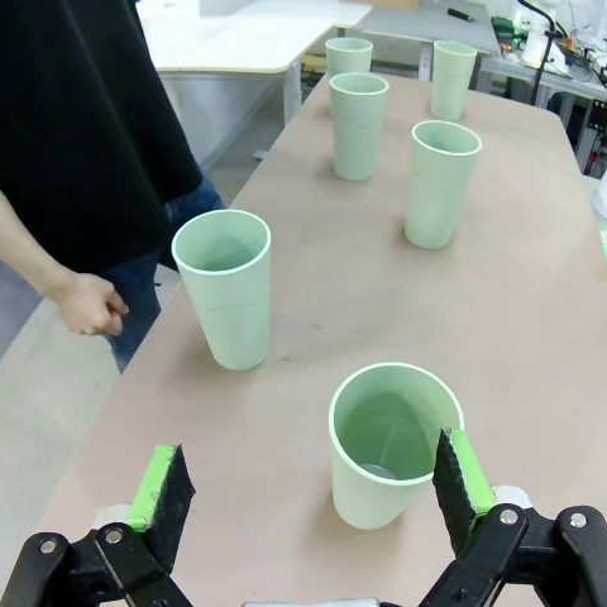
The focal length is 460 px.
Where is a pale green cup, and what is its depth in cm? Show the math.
Location: (221, 247)
Edge pixels: (187, 290), (269, 290)
Apparent span = 269 - 187 = 82 px
Real span: about 7.5 cm
Distance from the camera = focal length * real span / apparent span = 460 * 7.5 / 82 = 42.1 cm
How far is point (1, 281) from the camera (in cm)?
199.4
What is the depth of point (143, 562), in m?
0.081
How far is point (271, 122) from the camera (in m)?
2.831
